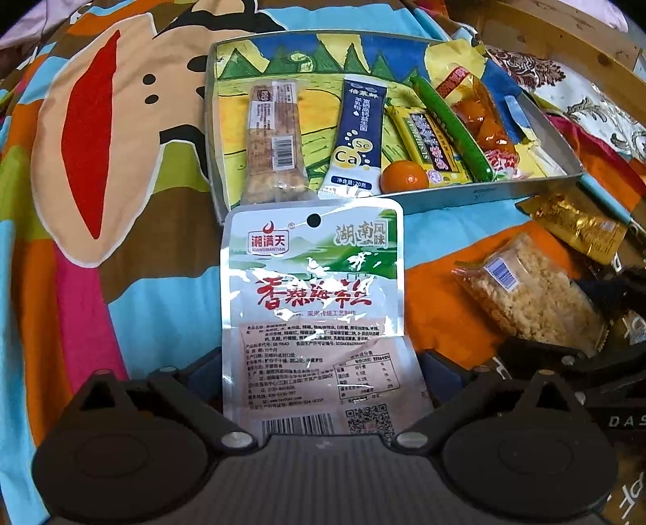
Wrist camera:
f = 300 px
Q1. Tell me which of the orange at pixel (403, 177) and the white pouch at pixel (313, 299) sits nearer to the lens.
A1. white pouch

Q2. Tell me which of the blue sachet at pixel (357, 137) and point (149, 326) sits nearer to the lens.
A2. point (149, 326)

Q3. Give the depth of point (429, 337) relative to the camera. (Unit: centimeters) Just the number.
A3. 15.5

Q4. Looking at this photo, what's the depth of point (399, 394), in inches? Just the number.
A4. 5.0

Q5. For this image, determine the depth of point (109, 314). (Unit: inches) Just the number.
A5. 5.4

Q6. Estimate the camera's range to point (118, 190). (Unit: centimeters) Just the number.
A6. 17.4

